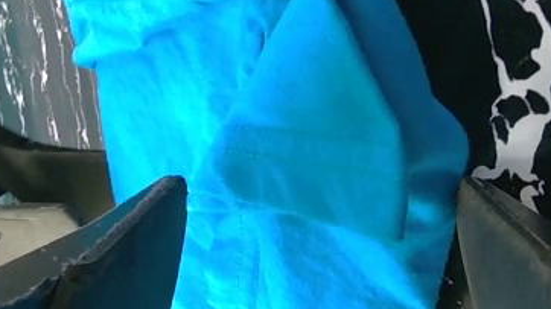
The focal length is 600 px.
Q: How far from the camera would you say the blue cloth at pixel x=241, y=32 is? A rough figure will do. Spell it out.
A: seventeen centimetres
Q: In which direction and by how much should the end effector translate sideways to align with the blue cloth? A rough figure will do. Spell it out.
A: left: two centimetres
